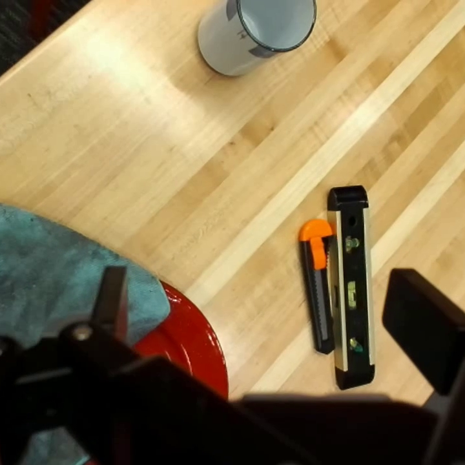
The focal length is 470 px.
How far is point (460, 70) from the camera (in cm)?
57.3
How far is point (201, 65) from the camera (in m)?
0.47
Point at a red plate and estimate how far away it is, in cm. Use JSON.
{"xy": [181, 340], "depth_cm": 45.7}
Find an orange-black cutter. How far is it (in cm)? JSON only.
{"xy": [316, 231], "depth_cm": 50.6}
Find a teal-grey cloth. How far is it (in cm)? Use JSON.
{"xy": [0, 276], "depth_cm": 40.0}
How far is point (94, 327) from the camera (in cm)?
11.6
